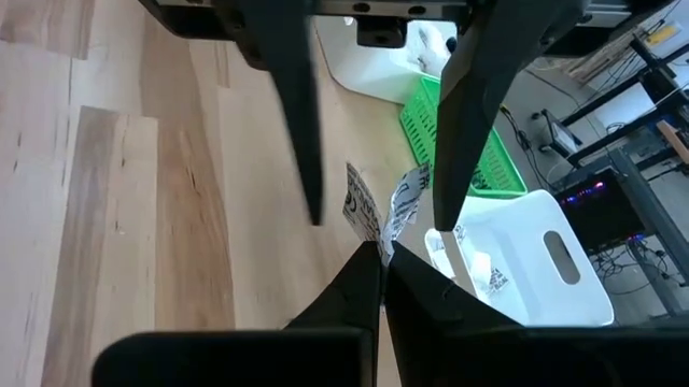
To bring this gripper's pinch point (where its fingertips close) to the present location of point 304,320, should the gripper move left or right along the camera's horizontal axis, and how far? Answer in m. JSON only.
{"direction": "left", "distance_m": 0.019}

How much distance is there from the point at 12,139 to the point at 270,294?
17.1cm

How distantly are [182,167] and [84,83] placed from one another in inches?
3.27

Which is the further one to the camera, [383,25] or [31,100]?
[31,100]

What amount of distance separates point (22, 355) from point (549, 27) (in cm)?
24.8

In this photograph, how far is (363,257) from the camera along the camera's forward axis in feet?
0.299

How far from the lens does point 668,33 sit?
2.667 meters

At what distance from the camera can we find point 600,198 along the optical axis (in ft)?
7.717

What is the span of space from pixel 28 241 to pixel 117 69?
0.449ft

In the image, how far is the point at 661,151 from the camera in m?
2.631

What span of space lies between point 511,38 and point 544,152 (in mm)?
3446

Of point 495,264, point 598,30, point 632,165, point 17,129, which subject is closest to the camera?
point 598,30

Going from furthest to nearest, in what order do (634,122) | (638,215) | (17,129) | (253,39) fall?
(634,122) → (638,215) → (17,129) → (253,39)

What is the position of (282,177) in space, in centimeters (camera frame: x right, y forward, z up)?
(-5.7, 28.6, 1.3)

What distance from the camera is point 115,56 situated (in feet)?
0.831

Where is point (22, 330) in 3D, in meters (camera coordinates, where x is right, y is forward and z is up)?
(-0.151, 0.158, -0.063)

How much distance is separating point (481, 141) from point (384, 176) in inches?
9.83

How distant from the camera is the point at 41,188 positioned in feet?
0.617

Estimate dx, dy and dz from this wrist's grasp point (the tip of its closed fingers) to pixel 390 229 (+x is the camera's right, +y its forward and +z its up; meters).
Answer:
(0.001, -0.008, 0.008)

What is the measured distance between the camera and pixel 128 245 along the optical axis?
0.199 m

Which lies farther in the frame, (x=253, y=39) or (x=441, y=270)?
(x=441, y=270)

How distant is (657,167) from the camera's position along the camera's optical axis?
2.697 meters

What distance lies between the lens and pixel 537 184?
8.829ft

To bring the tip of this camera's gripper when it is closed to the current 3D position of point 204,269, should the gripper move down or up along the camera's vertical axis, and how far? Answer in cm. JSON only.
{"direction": "down", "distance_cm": 2.9}

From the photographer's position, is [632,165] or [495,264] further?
[632,165]

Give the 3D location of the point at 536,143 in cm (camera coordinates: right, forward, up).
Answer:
(164.9, 309.7, 44.6)

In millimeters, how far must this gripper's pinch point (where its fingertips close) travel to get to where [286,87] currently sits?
61
